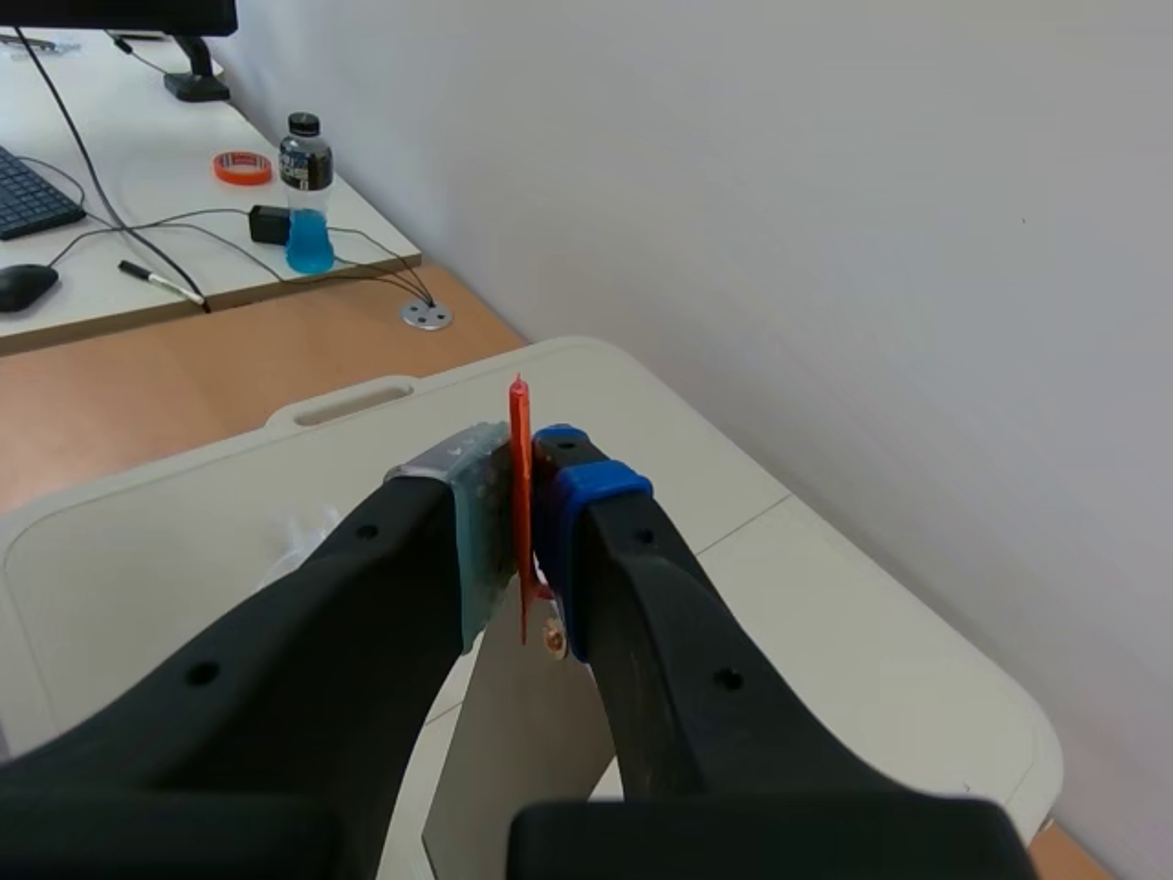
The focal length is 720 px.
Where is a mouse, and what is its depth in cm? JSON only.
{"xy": [30, 279], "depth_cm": 89.6}
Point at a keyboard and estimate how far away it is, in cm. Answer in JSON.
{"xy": [33, 206], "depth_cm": 100.9}
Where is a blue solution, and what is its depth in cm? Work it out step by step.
Position in the image: (306, 248)
Edges: (310, 209), (310, 272)
Span in the image = 272 − 209 = 63 px
Actual span ≈ 9.0 cm
Depth = focal length × actual span ÷ span in the image = 720 × 9.0 ÷ 63 = 102.9 cm
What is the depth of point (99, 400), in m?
0.816
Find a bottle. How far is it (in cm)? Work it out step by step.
Position in the image: (306, 160)
Edges: (306, 112), (306, 272)
Span in the image = 272 − 112 = 160 px
Actual span ≈ 22.5 cm
Depth = focal length × actual span ÷ span in the image = 720 × 22.5 ÷ 160 = 101.2 cm
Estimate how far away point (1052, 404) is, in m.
0.584
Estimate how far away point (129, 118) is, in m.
1.289
